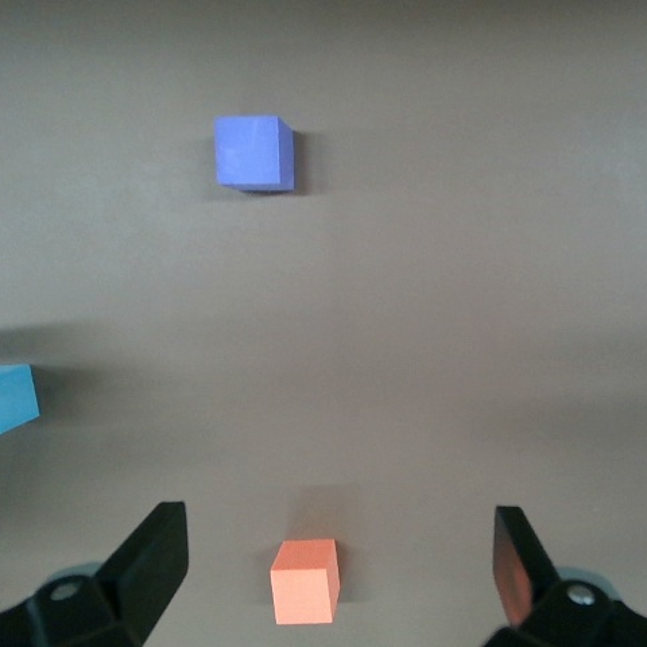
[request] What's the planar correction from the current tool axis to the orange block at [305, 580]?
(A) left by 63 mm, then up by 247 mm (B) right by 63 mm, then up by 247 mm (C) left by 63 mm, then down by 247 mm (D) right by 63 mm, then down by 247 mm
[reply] (C)
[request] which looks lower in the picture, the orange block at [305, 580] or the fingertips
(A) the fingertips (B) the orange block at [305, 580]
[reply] (B)
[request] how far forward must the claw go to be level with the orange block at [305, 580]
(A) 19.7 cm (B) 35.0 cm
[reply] (B)
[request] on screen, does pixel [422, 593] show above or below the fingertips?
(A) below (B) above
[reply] (A)
